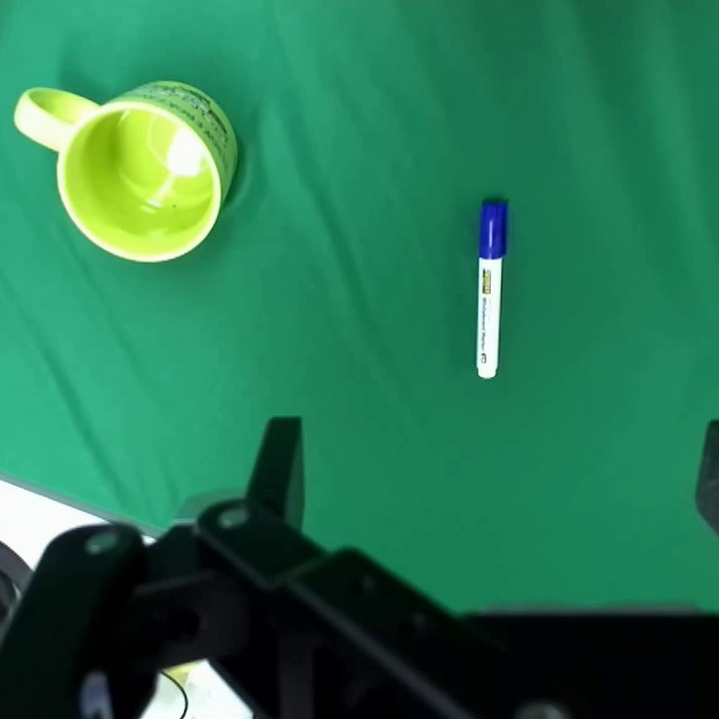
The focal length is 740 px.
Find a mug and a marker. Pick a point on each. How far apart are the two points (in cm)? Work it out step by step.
Mug: at (145, 146), depth ≈ 47.5 cm
Marker: at (496, 207), depth ≈ 49.8 cm
Gap in the image plane ≈ 23.1 cm
Depth gap = 49.8 - 47.5 = 2.3 cm
Straight-line distance = √(gap in the image plane² + depth gap²) = √(23.1² + 2.3²) = 23.2 cm
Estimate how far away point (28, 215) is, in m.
0.50
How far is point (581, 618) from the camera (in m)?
0.10
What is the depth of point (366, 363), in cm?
56.3
